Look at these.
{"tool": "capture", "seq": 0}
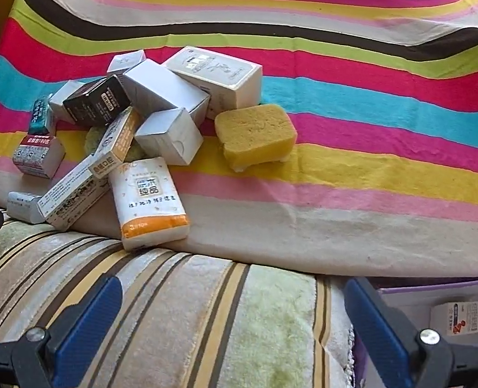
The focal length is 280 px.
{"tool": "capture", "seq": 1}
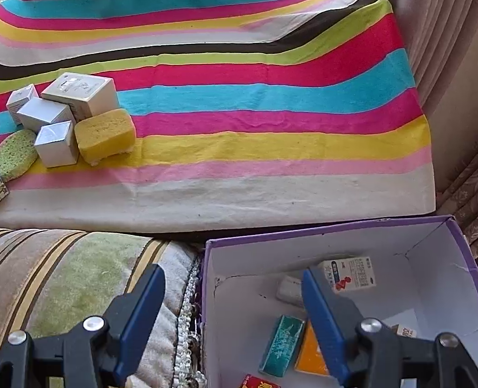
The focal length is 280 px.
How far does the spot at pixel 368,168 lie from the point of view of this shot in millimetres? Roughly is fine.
309mm
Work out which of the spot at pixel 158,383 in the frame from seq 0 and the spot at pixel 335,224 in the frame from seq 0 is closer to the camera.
the spot at pixel 158,383 in the frame from seq 0
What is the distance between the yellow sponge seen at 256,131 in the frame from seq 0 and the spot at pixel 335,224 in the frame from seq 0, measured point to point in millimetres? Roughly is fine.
103mm
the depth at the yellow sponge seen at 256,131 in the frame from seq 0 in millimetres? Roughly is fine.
236mm
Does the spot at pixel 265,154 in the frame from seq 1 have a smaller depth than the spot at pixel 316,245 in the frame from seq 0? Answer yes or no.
no
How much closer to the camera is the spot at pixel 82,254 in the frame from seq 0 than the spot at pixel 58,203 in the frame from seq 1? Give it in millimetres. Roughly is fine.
74mm
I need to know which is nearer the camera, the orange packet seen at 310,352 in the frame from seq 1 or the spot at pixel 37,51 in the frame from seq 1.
the orange packet seen at 310,352 in the frame from seq 1
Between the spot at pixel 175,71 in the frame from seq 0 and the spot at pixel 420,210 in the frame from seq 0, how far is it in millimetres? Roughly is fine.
271mm
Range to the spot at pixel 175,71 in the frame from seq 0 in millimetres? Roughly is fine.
254mm
